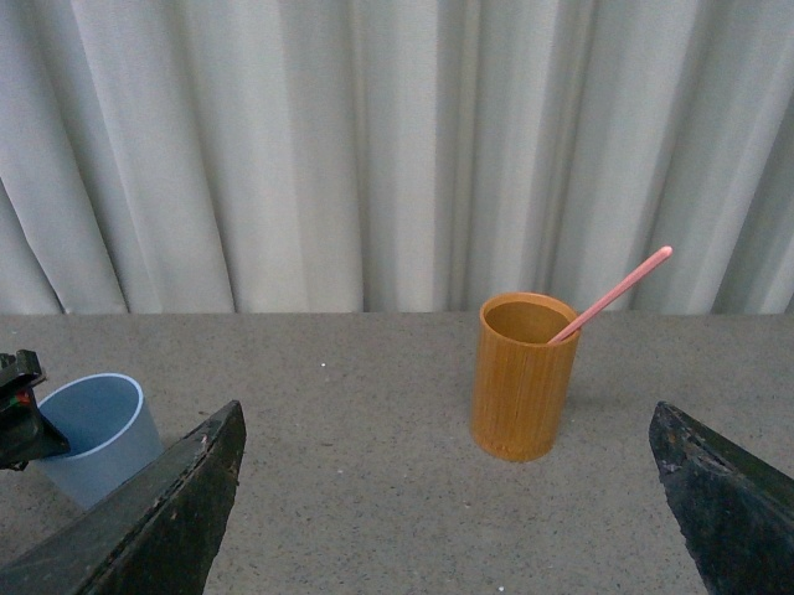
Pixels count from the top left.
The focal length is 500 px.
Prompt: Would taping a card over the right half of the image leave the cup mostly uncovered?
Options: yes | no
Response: no

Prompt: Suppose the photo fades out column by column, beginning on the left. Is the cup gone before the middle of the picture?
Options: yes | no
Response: no

